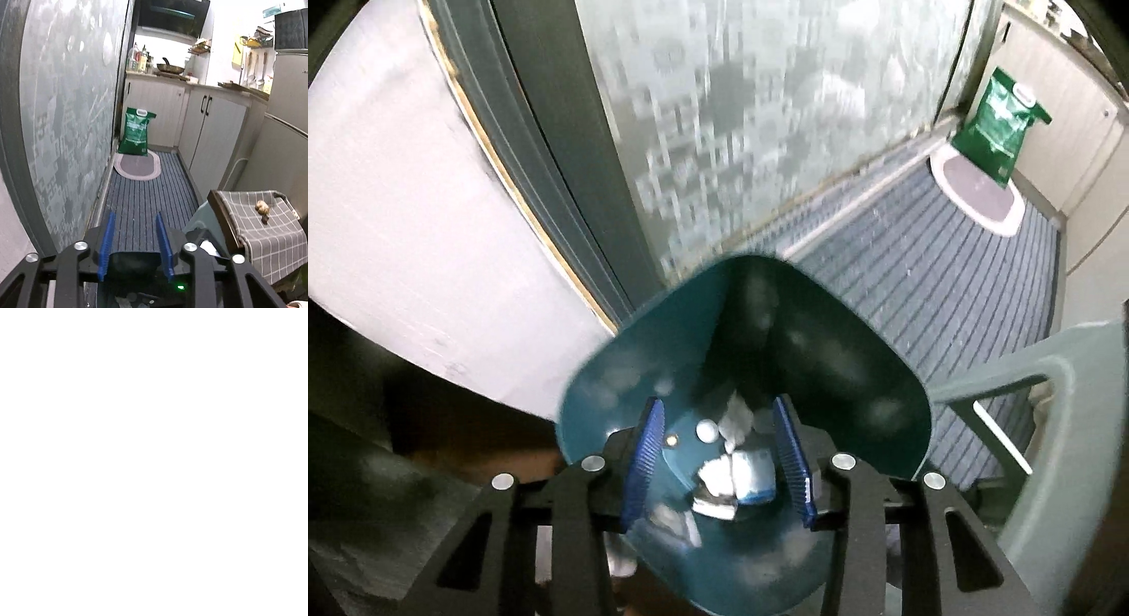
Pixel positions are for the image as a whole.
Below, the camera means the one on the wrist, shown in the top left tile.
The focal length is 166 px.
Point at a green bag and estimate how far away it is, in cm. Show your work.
Location: (137, 132)
Edges: (132, 155), (141, 109)
Size in pixels = √((141 - 132)² + (155 - 109)²) = 47 px
Physical size ≈ 43.0 cm
Distance from the camera = focal length · physical size / size in pixels = 166 · 43.0 / 47 = 151.9 cm
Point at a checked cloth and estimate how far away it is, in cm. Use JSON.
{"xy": [270, 232], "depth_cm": 26.7}
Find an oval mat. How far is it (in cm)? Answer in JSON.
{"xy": [137, 170], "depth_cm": 129.6}
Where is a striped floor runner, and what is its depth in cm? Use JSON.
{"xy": [149, 205], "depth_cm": 98.1}
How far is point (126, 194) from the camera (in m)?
1.041
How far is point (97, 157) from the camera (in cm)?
70.0
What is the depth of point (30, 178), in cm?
19.5
